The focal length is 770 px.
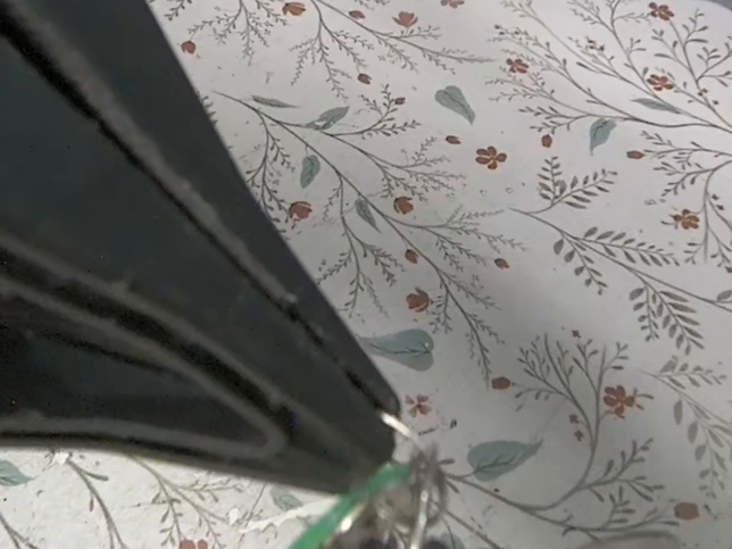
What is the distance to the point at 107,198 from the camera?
3.11 inches

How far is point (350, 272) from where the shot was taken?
373 millimetres

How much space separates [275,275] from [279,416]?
17 mm

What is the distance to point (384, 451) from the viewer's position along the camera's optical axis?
0.336 ft

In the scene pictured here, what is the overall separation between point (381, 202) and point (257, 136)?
0.267 ft

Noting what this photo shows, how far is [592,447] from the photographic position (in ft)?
1.068

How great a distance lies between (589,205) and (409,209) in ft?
0.316

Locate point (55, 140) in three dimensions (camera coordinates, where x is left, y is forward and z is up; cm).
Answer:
(3.0, 7.6, 1.3)

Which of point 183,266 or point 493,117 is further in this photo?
point 493,117

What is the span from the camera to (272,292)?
0.093 meters

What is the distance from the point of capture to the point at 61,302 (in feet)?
0.265

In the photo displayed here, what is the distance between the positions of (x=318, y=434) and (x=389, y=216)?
0.976ft

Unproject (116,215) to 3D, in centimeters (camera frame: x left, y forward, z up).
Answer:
(2.5, 7.9, 0.6)

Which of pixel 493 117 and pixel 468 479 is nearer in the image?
pixel 468 479

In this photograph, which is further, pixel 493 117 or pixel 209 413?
pixel 493 117

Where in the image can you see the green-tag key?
(316, 537)

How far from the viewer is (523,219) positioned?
0.394 m

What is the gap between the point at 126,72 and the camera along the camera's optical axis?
0.083 m
